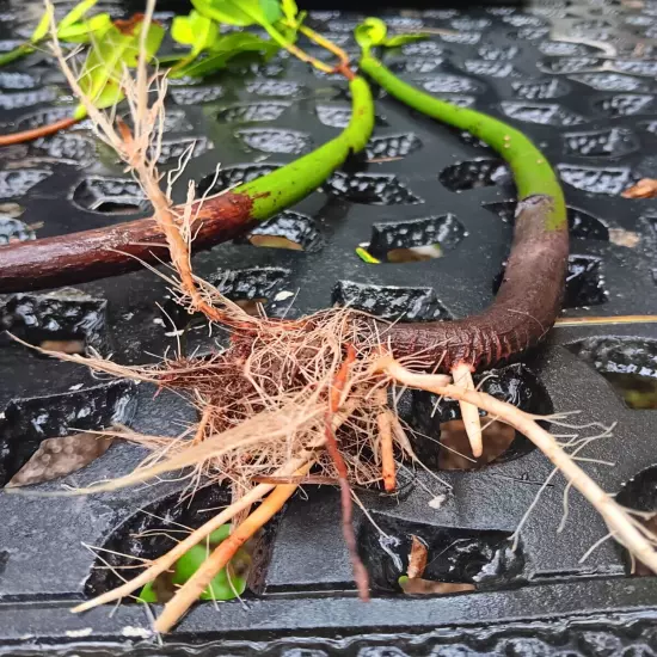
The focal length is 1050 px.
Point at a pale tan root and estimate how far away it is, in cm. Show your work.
Pixel: (223, 556)
Edges: (155, 631), (306, 466)
Apparent size = √((306 − 155)² + (631 − 466)²) = 224 px
Real size ≈ 4.1 cm
Depth = focal length × real size ÷ apparent size = 1050 × 4.1 ÷ 224 = 19.2 cm
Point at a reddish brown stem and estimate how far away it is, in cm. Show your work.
Pixel: (344, 478)
Edges: (347, 349), (363, 600)
Apparent size = √((363 − 347)² + (600 − 349)²) = 252 px
Real size ≈ 4.2 cm
Depth = focal length × real size ÷ apparent size = 1050 × 4.2 ÷ 252 = 17.5 cm
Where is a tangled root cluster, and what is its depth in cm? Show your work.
Pixel: (272, 403)
Edges: (122, 434), (387, 381)
Apparent size = √((387 − 122)² + (434 − 381)²) = 270 px
Real size ≈ 5.6 cm
Depth = focal length × real size ÷ apparent size = 1050 × 5.6 ÷ 270 = 21.8 cm
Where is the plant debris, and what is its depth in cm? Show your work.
Pixel: (60, 458)
Edges: (6, 485), (111, 436)
Apparent size = √((111 − 6)² + (485 − 436)²) = 116 px
Real size ≈ 2.9 cm
Depth = focal length × real size ÷ apparent size = 1050 × 2.9 ÷ 116 = 26.2 cm
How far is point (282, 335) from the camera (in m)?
0.223
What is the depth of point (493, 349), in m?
0.226
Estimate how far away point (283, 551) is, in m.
0.203
